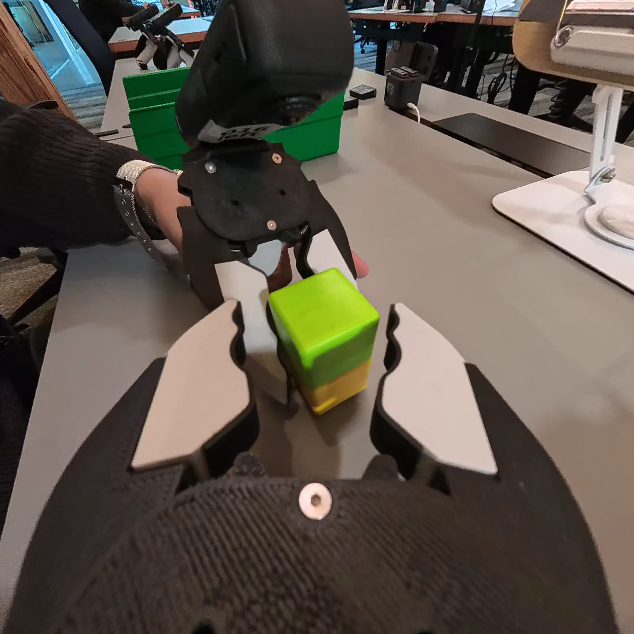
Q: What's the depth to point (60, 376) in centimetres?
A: 20.7 centimetres
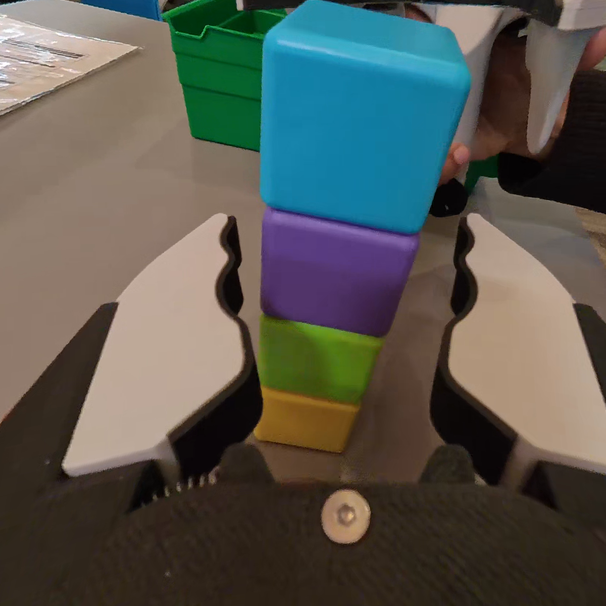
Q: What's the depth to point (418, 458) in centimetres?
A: 19.6 centimetres
